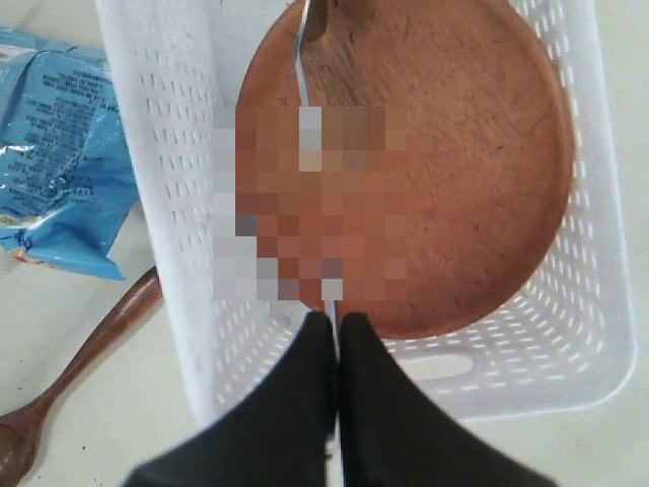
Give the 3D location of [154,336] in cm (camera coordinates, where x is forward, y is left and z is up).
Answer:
(27.3, 9.2, -6.1)

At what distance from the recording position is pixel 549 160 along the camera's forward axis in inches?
6.82

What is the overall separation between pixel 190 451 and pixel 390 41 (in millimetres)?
178

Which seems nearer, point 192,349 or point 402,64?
point 192,349

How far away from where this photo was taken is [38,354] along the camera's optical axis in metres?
0.285

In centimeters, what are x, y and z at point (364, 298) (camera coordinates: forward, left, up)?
(22.0, -1.8, -3.3)

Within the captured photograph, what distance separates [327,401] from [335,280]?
0.457 ft

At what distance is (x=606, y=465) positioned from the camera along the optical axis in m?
0.249

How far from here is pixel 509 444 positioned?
25.5cm

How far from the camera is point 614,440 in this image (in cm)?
24.7

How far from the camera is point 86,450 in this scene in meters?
0.288

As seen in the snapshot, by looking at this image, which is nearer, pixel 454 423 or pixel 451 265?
pixel 454 423

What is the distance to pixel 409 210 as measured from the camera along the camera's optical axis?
210 mm

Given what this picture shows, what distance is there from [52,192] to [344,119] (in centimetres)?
12.8

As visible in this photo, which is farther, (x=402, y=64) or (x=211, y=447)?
(x=402, y=64)

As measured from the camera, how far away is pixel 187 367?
0.577 feet

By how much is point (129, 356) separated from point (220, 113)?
0.469ft

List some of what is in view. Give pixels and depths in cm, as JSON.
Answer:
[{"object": "blue snack packet", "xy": [61, 152], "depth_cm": 21.3}, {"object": "metal fork", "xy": [302, 89], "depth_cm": 22.4}, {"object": "spoon handle", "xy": [92, 344], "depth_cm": 27.0}, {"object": "brown plate", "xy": [456, 152], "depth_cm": 19.6}, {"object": "white basket", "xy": [163, 152], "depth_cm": 18.2}]
